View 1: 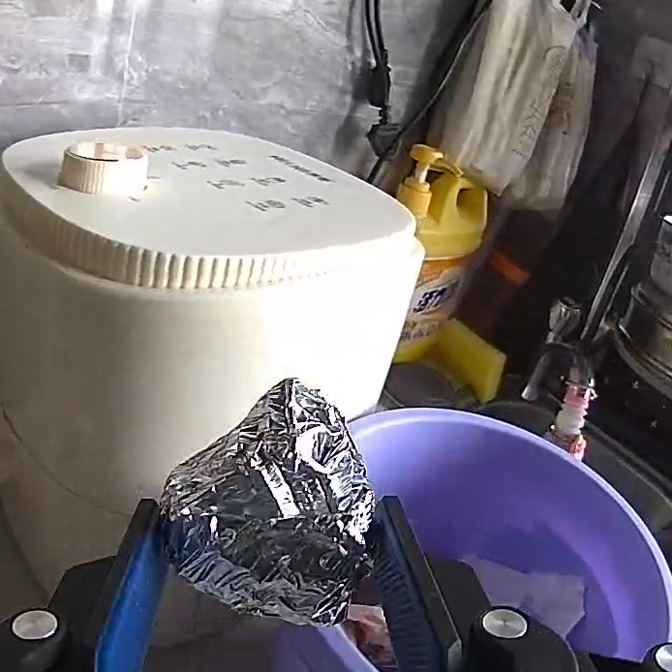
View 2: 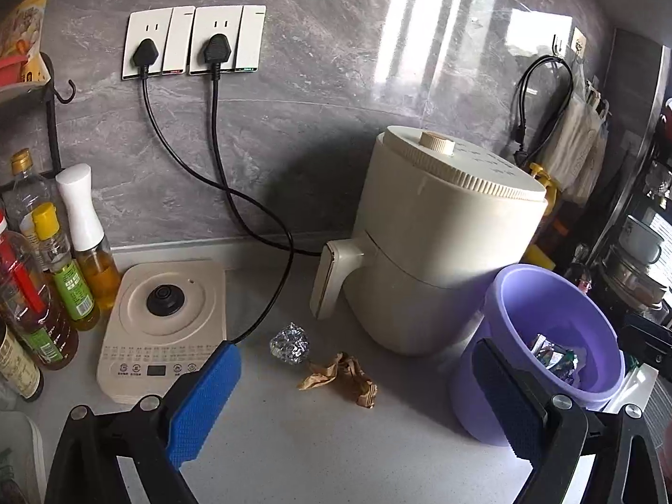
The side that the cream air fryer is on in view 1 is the left.
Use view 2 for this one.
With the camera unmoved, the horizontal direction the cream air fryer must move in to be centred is left.
